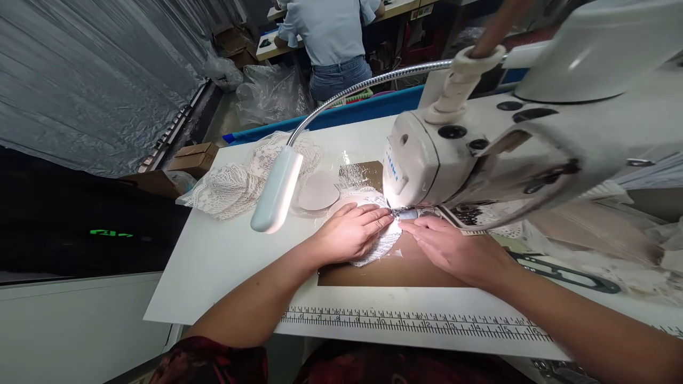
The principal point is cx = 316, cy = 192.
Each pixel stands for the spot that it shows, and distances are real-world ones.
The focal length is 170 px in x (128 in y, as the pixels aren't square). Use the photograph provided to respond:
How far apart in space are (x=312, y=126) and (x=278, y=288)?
1.510ft

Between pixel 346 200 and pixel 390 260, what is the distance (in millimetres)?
140

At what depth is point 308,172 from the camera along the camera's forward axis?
0.363 m

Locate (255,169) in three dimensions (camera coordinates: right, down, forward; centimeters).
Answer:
(-13.2, -6.6, 35.9)

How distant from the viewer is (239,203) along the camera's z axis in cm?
35.7

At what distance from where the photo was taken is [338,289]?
24.1 cm

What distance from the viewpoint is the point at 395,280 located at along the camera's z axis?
22.8 cm

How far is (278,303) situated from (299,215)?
0.554 ft

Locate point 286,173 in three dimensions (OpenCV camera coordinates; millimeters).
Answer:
(-22, -18, 120)

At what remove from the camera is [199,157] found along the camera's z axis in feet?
4.960

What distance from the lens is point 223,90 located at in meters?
2.379

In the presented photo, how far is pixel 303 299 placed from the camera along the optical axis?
0.810 ft

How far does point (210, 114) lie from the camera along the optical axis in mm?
2162

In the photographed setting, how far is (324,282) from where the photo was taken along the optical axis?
25.2 cm

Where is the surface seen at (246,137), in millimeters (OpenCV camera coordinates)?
(-237, -245, 563)
